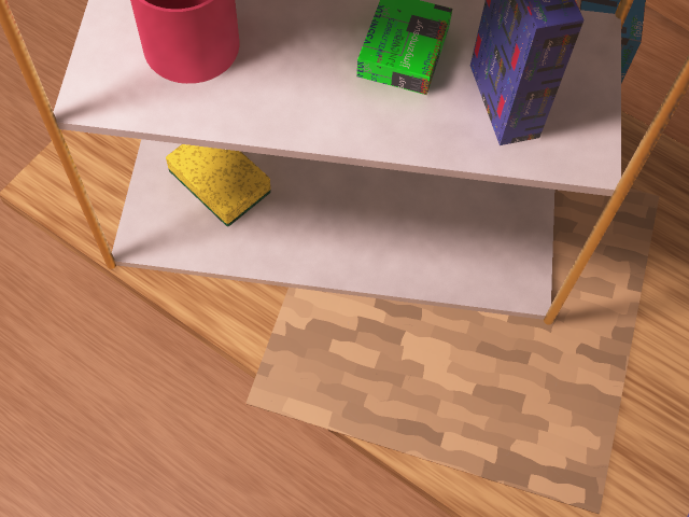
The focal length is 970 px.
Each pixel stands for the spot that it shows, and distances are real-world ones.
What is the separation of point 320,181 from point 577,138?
381 millimetres

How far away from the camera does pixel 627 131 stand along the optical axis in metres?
1.22

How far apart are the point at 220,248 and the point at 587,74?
0.46 metres

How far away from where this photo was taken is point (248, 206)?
1.13 meters

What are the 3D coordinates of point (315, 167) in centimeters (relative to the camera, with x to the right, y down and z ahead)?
(-3.5, -11.0, 117.0)

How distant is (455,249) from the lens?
1.13 meters

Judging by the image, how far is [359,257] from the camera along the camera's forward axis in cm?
111.7

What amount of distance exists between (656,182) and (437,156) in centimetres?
45.3

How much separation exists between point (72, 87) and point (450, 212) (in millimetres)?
473

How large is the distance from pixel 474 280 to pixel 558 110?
28.5 cm

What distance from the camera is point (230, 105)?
2.853 ft

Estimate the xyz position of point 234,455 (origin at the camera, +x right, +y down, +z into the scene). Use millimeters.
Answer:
(-188, 334, 1639)

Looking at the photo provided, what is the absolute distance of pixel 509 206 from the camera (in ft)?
3.79

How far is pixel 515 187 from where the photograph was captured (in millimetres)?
1165

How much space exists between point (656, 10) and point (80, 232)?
1455 millimetres

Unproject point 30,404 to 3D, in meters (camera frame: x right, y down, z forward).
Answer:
(-0.544, 0.253, 1.668)

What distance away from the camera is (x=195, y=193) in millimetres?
1137

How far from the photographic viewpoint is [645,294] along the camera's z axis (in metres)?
1.12
